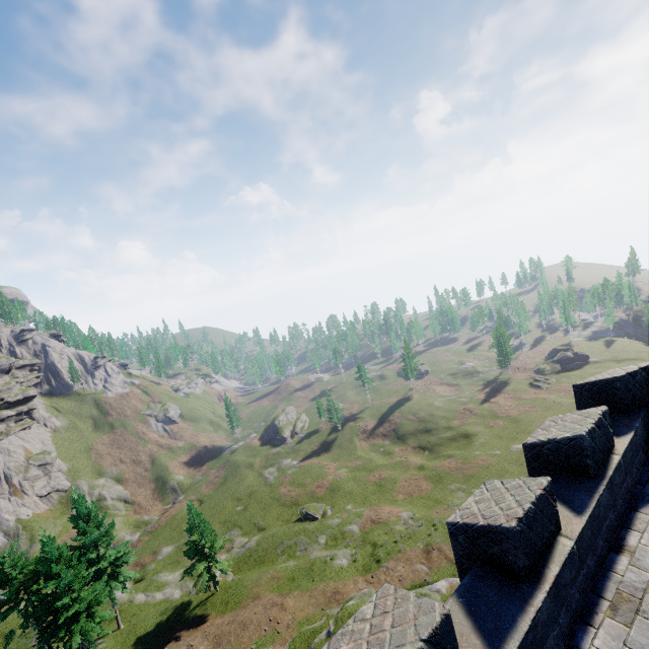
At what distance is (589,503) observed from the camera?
18.7 ft

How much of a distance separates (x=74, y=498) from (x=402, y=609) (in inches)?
1564

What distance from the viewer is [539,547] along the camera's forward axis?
4.93 m

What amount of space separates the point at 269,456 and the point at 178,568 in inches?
1218

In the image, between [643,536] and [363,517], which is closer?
[643,536]

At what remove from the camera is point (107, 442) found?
77188 millimetres

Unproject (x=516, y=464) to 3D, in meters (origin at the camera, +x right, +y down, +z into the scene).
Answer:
(28.89, 21.11, 48.78)

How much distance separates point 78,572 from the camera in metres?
26.9

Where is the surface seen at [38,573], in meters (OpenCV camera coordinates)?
(-23.19, 20.15, 26.27)

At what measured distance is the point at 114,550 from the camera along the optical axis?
33.0 m

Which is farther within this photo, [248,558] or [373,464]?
[373,464]

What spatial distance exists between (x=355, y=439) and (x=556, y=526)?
72.4 m

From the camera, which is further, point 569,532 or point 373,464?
point 373,464

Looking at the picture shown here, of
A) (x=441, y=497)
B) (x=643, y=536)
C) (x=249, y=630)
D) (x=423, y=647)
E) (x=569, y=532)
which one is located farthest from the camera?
(x=441, y=497)

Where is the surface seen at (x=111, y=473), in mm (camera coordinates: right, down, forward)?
(-46828, 32591, 71188)

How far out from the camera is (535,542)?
16.0 feet

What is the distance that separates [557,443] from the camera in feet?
21.5

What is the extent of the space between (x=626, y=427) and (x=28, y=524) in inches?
3219

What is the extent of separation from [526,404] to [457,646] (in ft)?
249

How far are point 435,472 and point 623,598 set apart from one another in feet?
175

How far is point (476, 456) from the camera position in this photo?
174 ft

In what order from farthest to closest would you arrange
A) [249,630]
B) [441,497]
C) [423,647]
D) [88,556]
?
[441,497], [88,556], [249,630], [423,647]

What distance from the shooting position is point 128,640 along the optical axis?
31344 millimetres
